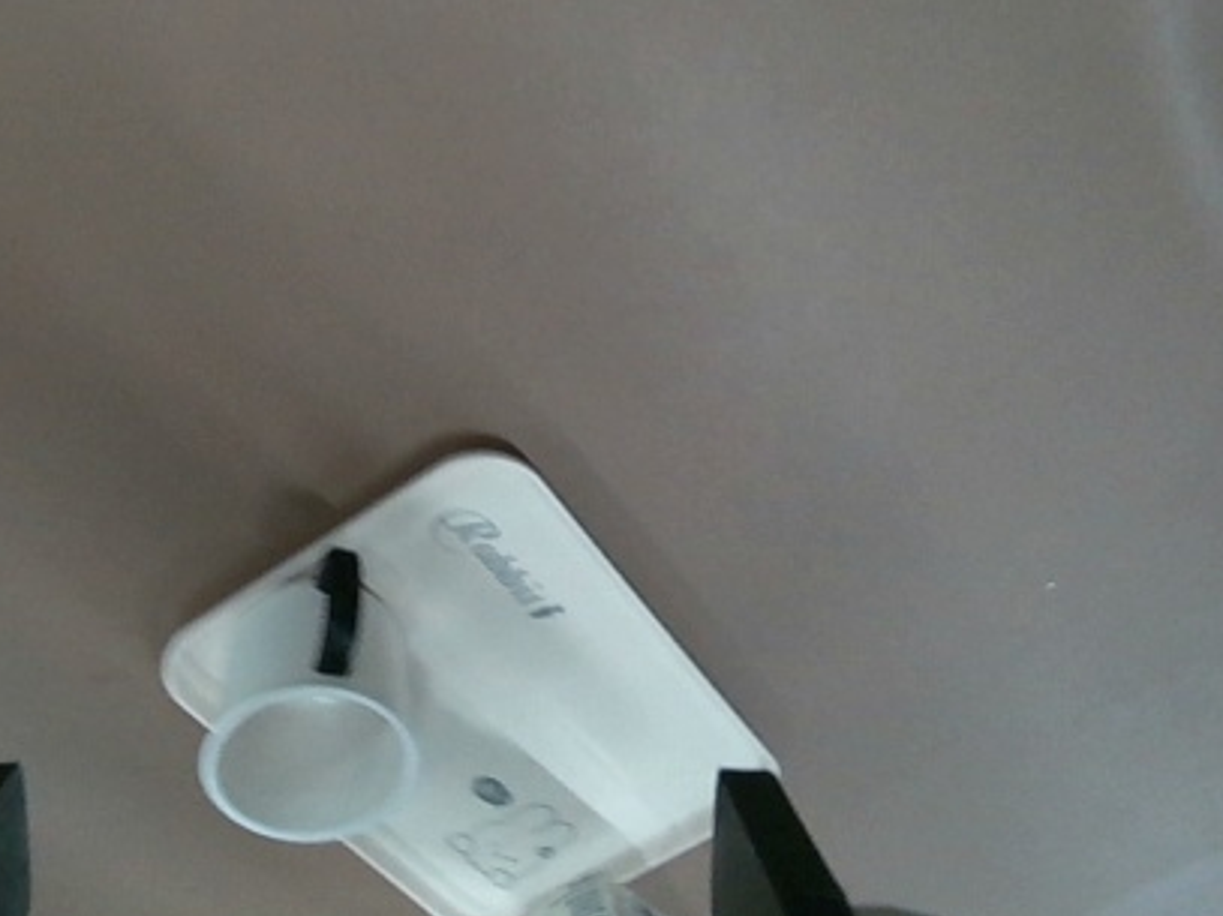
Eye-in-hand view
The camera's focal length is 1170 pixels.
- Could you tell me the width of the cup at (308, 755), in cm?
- Edge to edge, the cup at (308, 755) spans 8 centimeters.
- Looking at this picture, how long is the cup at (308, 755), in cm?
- Along its longest axis, the cup at (308, 755) measures 12 centimeters.
